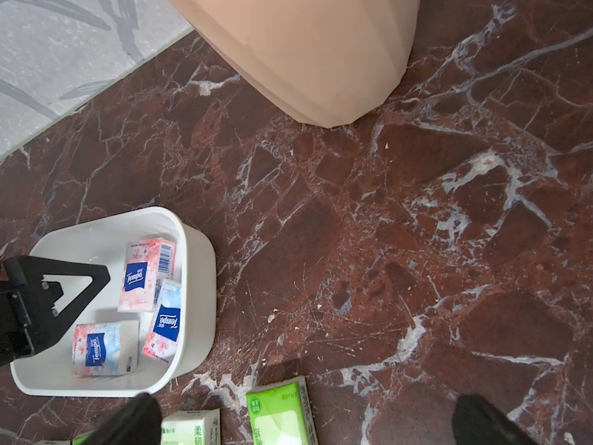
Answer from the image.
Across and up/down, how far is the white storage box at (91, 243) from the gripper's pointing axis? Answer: Go 25.5 cm to the left and 9.0 cm down.
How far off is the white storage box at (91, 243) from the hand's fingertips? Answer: About 37.2 cm straight-line.
